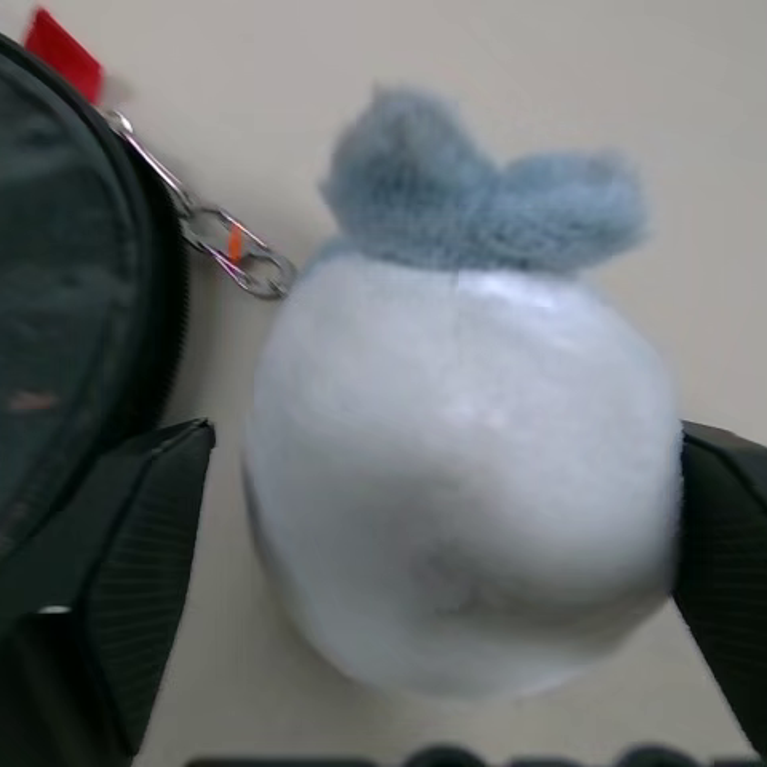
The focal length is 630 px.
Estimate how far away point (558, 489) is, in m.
0.072
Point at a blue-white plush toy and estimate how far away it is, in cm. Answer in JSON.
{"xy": [464, 424], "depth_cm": 7.3}
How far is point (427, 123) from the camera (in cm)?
8.3
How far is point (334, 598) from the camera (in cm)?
8.5
